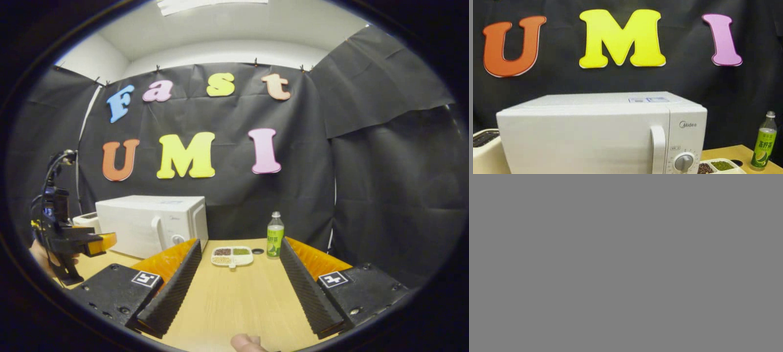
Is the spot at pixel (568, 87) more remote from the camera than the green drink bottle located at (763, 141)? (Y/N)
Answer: Y
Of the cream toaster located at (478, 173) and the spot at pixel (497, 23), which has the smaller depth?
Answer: the cream toaster located at (478, 173)
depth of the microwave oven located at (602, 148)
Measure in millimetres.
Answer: 289 mm
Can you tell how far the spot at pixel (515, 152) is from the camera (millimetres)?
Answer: 279 mm
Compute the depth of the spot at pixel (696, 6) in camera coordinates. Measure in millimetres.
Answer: 716 mm
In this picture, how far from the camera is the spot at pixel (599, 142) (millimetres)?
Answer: 288 mm
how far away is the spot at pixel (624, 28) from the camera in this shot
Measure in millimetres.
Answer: 706 mm
